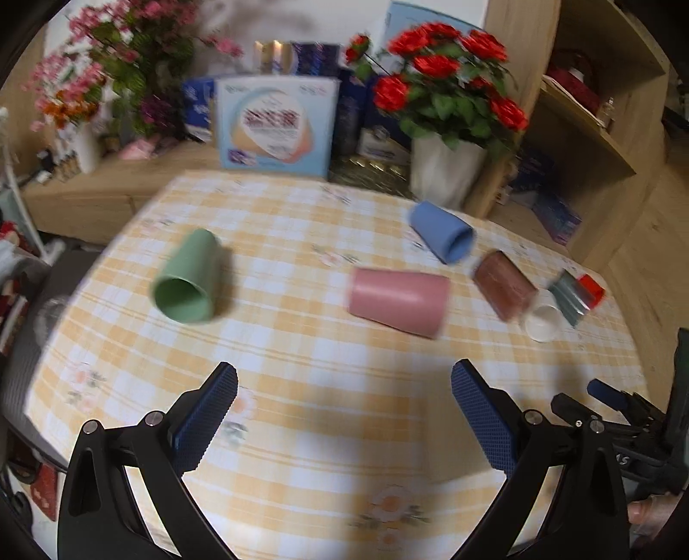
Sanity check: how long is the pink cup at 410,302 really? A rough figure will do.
About 0.10 metres
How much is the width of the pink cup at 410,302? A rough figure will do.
About 0.06 metres
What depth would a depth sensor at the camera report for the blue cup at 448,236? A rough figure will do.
About 0.36 metres
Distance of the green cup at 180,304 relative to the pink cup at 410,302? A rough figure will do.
About 0.26 metres
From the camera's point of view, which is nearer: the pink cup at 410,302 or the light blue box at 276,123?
The pink cup
